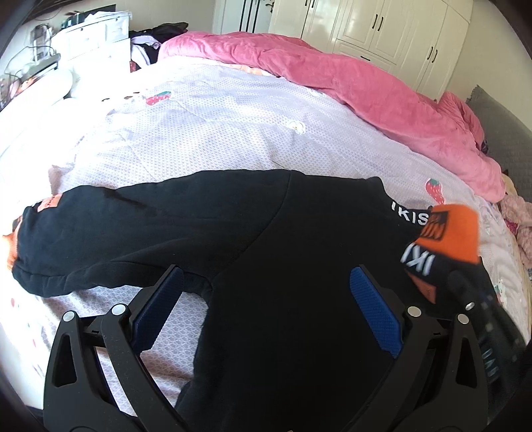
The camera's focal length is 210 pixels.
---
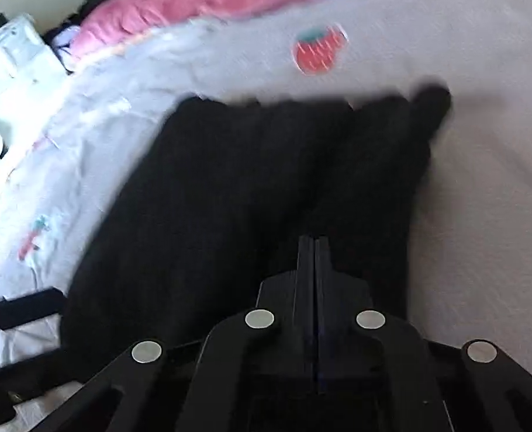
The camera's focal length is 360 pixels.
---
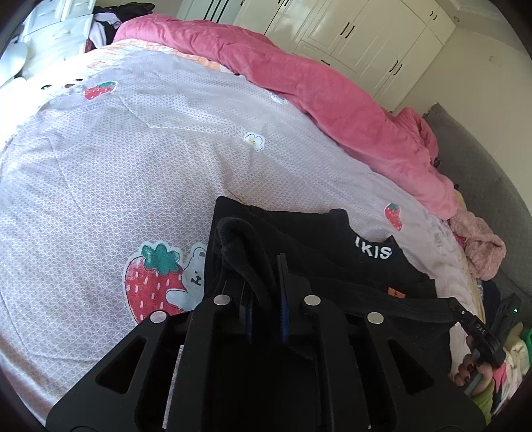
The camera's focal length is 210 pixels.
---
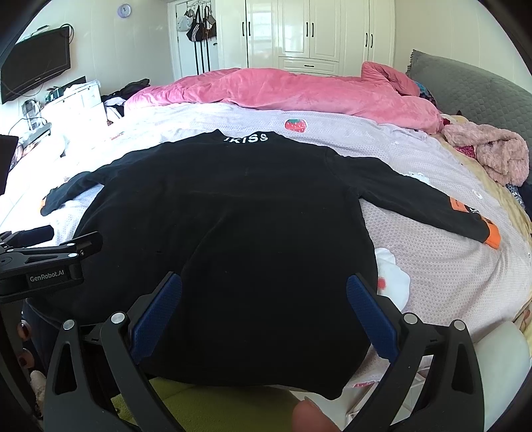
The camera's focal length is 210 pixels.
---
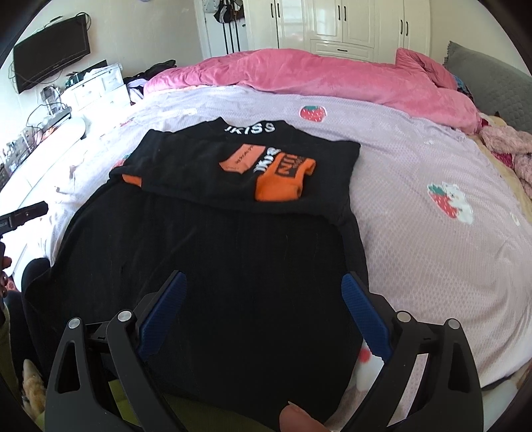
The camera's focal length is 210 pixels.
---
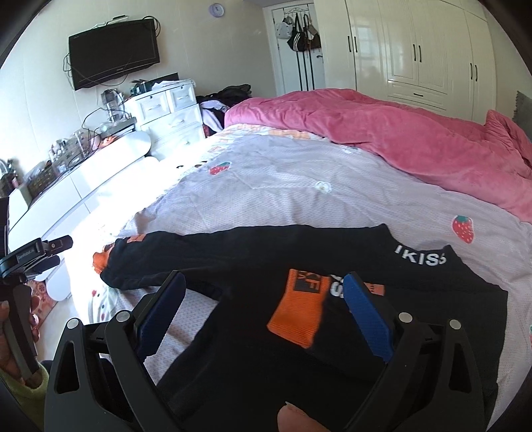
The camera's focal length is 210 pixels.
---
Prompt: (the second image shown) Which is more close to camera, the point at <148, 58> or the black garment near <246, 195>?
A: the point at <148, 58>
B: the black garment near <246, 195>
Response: B: the black garment near <246, 195>

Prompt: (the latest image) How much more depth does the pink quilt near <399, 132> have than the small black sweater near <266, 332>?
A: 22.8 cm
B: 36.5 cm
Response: A: 22.8 cm

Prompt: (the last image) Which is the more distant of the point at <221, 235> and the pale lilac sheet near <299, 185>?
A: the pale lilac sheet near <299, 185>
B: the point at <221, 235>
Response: A: the pale lilac sheet near <299, 185>

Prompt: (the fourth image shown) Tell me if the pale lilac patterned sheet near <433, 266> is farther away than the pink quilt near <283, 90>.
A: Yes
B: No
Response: B: No

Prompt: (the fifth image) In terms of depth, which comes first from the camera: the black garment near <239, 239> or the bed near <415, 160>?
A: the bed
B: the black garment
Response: B: the black garment

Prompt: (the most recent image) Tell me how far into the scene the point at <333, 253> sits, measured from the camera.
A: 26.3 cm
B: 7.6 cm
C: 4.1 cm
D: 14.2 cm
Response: A: 26.3 cm

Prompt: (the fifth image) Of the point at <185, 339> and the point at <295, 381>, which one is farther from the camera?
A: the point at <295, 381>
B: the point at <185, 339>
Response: B: the point at <185, 339>

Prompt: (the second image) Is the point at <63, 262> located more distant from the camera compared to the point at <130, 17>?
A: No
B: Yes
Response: A: No

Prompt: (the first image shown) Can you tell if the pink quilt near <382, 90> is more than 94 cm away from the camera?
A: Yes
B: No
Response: B: No

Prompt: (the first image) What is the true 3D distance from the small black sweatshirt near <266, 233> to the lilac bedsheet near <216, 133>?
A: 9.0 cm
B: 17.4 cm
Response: B: 17.4 cm

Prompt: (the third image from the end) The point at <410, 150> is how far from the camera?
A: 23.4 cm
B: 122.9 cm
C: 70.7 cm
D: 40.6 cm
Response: D: 40.6 cm

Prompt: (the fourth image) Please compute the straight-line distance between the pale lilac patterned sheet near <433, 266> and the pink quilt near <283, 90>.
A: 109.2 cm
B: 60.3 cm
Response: B: 60.3 cm

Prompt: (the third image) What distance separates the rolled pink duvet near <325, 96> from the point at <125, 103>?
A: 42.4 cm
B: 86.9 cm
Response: A: 42.4 cm

